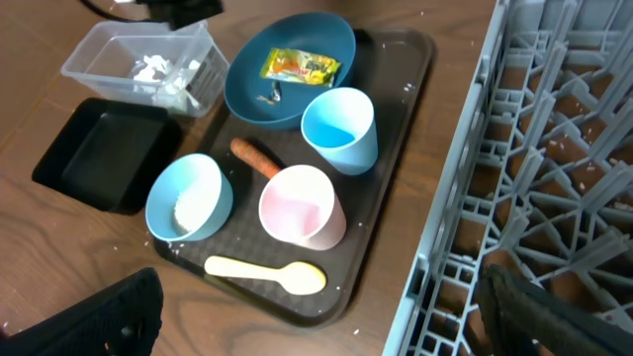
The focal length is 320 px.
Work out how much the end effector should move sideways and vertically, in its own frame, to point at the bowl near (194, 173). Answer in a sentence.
The in-plane displacement from the gripper axis to the bowl near (194, 173) amounts to 16.9 cm left and 11.1 cm down.
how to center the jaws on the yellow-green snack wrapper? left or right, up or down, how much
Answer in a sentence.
Getting the TCP in line with the yellow-green snack wrapper takes 3.3 cm left and 2.4 cm up.
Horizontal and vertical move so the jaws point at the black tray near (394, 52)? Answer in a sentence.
To line the gripper up with the black tray near (394, 52), it should move 11.0 cm right and 4.3 cm up.
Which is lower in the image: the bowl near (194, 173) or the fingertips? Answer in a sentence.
The fingertips are lower in the image.
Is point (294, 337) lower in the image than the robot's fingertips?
Yes.
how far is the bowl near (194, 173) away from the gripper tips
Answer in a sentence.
Measured at the fingertips, my distance to the bowl near (194, 173) is 39.2 cm.
